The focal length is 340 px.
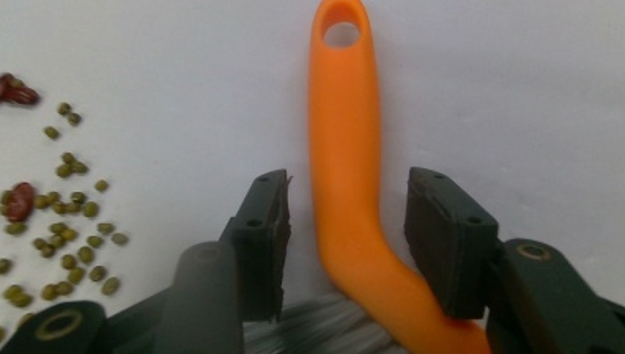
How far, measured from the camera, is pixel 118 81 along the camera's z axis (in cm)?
15.0

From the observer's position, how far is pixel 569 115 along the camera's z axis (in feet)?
0.39

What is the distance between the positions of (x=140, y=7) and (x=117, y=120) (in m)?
0.07

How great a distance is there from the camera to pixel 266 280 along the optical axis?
7.0cm

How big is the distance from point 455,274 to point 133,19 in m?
0.18

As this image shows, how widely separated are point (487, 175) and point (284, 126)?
2.87 inches

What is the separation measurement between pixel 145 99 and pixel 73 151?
34 millimetres

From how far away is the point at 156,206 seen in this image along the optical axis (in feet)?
0.40

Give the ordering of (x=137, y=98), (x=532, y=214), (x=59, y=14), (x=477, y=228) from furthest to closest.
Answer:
(x=59, y=14)
(x=137, y=98)
(x=532, y=214)
(x=477, y=228)

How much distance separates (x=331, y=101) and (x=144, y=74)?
0.10 metres

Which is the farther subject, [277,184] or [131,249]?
[131,249]

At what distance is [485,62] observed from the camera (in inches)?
5.16

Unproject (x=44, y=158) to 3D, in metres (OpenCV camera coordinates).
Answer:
(-0.106, -0.007, 0.136)

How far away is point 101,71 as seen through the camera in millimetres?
153

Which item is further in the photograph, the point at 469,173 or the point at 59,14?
the point at 59,14

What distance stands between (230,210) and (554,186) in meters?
0.11

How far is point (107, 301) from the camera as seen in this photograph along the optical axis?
0.11 m

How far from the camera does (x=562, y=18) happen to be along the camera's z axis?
13.5 centimetres

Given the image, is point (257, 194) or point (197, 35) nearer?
point (257, 194)

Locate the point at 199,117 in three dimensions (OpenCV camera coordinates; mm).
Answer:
(-45, -24, 136)

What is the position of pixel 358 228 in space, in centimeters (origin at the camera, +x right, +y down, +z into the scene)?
(1.2, 1.3, 8.7)

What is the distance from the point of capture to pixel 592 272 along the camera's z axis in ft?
0.32

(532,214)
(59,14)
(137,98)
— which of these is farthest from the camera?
(59,14)
